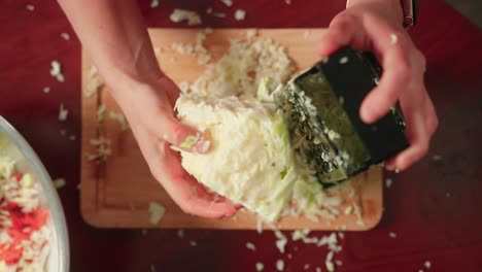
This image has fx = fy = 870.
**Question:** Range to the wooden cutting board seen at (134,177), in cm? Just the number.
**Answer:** 110

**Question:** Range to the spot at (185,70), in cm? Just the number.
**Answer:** 110

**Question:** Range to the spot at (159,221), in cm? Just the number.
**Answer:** 110

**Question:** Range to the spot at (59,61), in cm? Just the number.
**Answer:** 113

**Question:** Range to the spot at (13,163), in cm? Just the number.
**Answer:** 107

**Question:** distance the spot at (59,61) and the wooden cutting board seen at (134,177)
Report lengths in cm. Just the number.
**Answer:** 18

